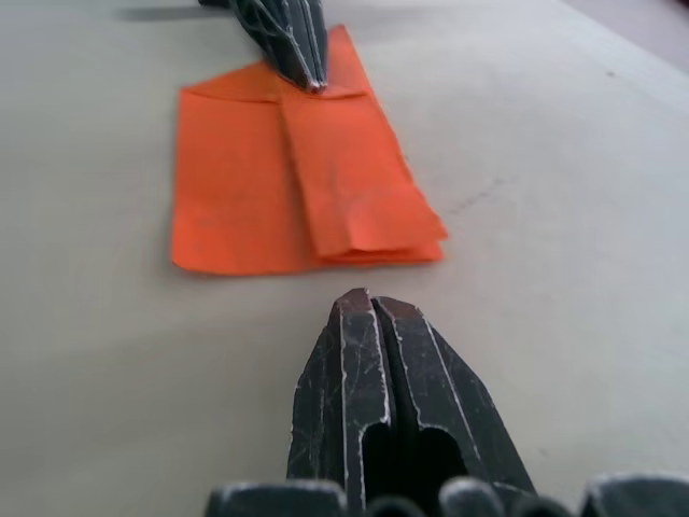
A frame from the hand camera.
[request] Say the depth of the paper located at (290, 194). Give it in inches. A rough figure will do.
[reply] about 5 inches
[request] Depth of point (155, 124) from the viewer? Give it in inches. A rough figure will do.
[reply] about 6 inches
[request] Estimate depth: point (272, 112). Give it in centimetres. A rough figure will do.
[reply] about 15 centimetres
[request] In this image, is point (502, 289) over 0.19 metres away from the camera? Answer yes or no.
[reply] no
